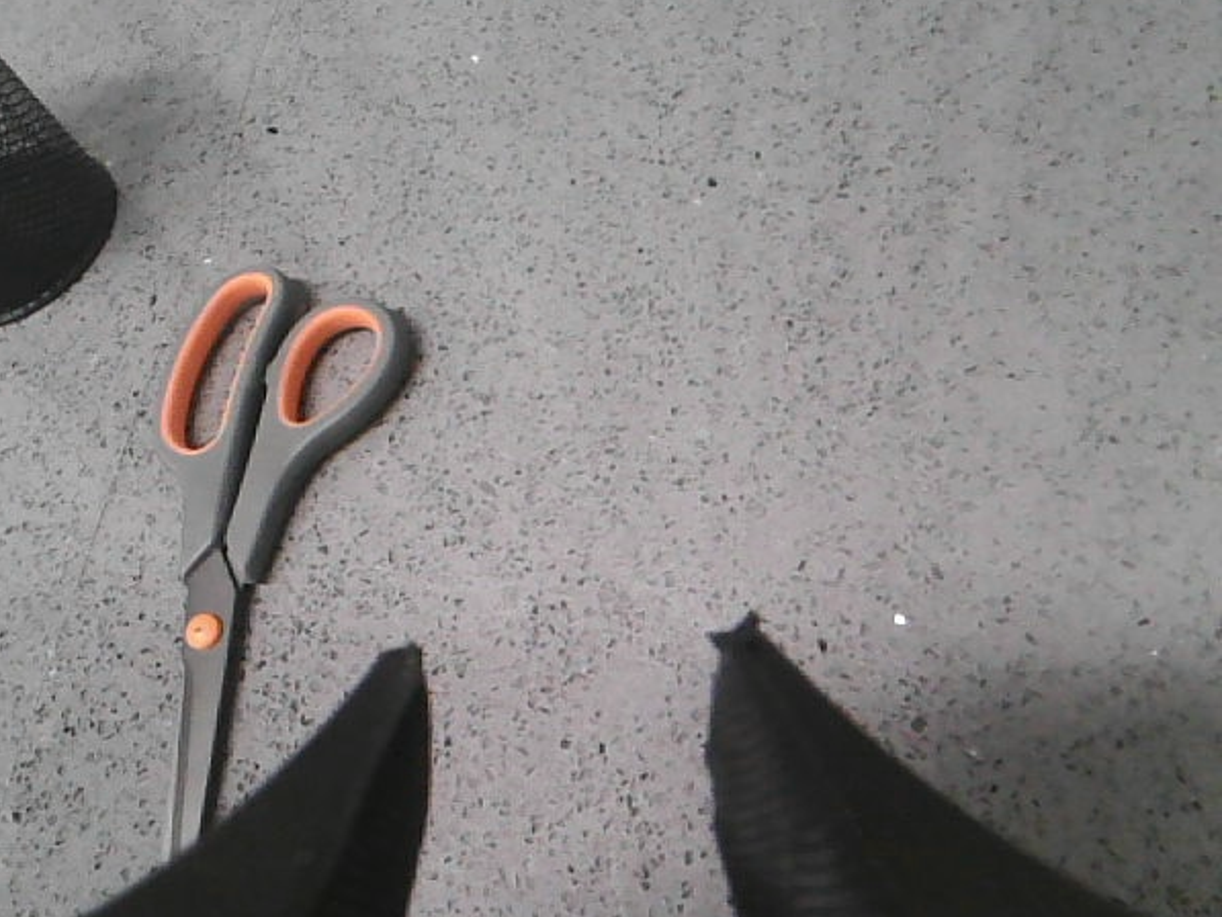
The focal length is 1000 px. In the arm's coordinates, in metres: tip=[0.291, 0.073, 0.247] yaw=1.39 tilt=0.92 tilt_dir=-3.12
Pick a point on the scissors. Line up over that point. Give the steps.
Scissors: at (242, 477)
Where the gripper would land: (730, 866)
Error right in the image ≈ -0.131 m
Error up in the image ≈ 0.112 m
Image right, in the arm's axes = (cos(yaw), sin(yaw)) = (cos(1.39), sin(1.39)) = (0.180, 0.984)
Image up, in the arm's axes = (-sin(yaw), cos(yaw)) = (-0.984, 0.180)
Move = error right · image right + error up · image up = -0.131 · (0.180, 0.984) + 0.112 · (-0.984, 0.180) = (-0.134, -0.109) m
Target = tip + move = (0.291, 0.073) + (-0.134, -0.109) = (0.157, -0.036) m
Length of the move = √((-0.134)² + (-0.109)²) = 0.173 m
Lined up already (within 0.02 m)? 0.173 ≥ 0.02, so no
